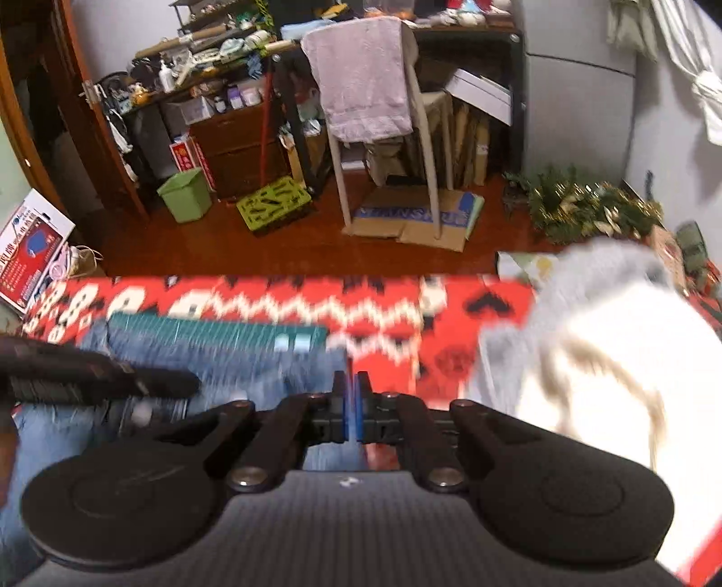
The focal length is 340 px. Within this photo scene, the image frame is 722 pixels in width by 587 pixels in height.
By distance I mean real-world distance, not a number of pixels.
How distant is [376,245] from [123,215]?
2.340 meters

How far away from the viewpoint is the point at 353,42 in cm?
71.0

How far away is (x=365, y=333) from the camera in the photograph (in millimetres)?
244

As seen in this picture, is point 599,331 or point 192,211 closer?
point 599,331

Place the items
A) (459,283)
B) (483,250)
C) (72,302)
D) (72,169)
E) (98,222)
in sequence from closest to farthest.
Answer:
(459,283), (72,302), (483,250), (72,169), (98,222)

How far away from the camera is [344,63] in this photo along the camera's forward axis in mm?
770

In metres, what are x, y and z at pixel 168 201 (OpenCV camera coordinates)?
(-0.989, -0.525, 1.618)

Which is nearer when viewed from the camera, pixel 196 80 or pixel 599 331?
pixel 599 331

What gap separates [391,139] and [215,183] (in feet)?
3.266

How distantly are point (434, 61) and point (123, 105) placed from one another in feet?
5.942

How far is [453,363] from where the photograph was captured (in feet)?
0.682

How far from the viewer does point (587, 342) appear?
0.374 feet

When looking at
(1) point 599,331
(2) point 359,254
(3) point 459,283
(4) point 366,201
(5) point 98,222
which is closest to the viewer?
(1) point 599,331

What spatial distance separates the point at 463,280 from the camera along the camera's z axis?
0.255 m

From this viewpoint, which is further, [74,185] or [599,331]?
[74,185]

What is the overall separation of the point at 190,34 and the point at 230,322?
193.2 cm

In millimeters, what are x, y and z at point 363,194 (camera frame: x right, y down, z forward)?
(70, -446, 1427)

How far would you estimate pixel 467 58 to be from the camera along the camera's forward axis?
1.029 meters

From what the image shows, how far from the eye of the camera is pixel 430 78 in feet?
3.731

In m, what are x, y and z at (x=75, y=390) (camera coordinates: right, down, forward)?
(-0.112, 0.039, 0.100)

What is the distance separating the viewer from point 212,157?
62.41 inches

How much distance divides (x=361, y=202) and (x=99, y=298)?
1140 millimetres

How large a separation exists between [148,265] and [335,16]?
1514mm
